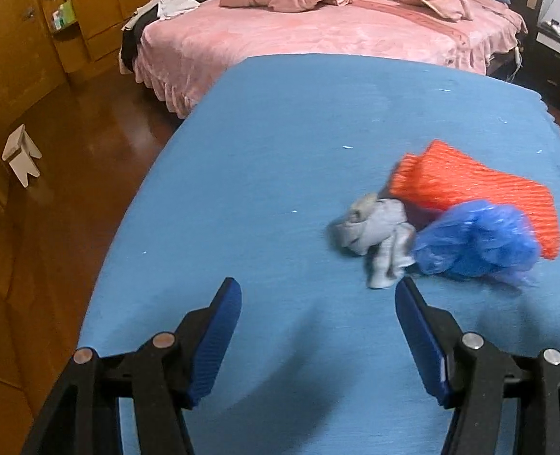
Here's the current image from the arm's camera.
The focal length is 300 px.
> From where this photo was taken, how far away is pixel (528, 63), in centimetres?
That's 111.2 cm.
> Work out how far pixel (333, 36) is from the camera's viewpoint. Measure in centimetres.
63.5 cm, roughly.
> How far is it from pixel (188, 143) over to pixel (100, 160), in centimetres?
I get 124.0 cm.
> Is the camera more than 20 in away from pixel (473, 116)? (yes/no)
No.
